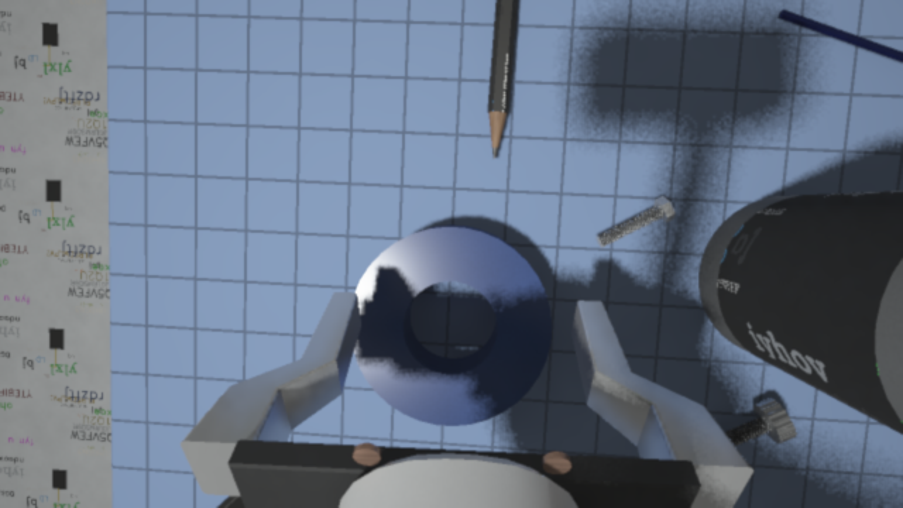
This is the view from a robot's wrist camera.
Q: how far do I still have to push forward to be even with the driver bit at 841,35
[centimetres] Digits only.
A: 7.7
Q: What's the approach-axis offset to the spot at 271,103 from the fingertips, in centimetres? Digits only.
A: 7.0
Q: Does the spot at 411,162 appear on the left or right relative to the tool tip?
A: left
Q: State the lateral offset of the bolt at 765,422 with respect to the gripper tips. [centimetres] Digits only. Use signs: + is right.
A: 10.6
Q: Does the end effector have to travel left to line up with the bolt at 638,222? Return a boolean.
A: False
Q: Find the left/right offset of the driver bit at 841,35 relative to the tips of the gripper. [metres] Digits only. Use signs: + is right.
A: 0.124
